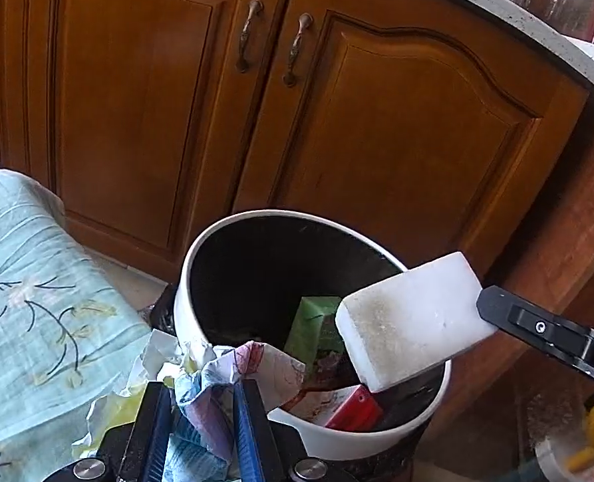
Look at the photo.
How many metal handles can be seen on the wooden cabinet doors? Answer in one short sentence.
There are two metal handles on the cabinet doors.
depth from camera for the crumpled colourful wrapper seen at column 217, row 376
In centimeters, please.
In this image, the depth of the crumpled colourful wrapper seen at column 217, row 376 is roughly 11.6 cm.
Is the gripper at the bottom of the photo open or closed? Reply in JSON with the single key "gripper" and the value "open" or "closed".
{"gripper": "open"}
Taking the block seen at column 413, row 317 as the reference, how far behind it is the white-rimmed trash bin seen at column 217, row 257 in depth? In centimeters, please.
Compared with the block seen at column 413, row 317, the white-rimmed trash bin seen at column 217, row 257 is farther from the lens by 10.2 cm.
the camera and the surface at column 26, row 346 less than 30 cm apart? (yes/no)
yes
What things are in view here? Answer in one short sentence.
In view are wooden cabinets, a bin with rubbish in it, a white block, crumpled wrappers, a light blue floral cloth and parts of black grippers.
